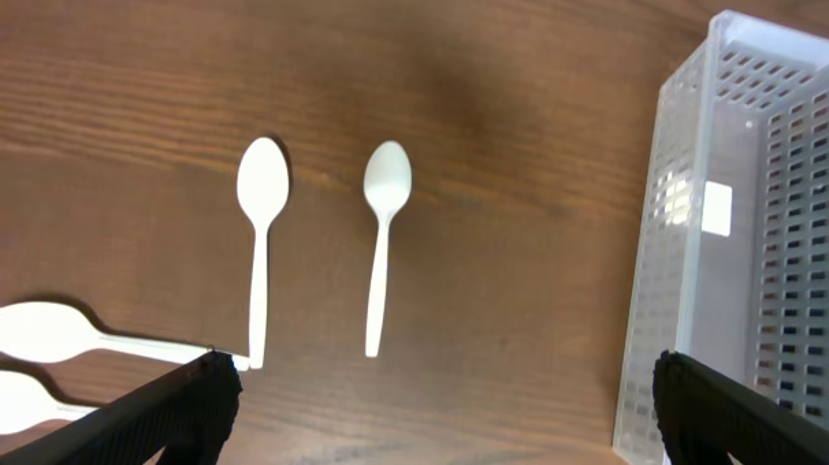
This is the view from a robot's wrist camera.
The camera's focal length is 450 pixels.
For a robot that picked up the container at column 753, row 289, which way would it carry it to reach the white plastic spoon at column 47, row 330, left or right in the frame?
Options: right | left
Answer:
left
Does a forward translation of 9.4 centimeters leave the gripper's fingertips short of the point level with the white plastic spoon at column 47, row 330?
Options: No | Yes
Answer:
Yes
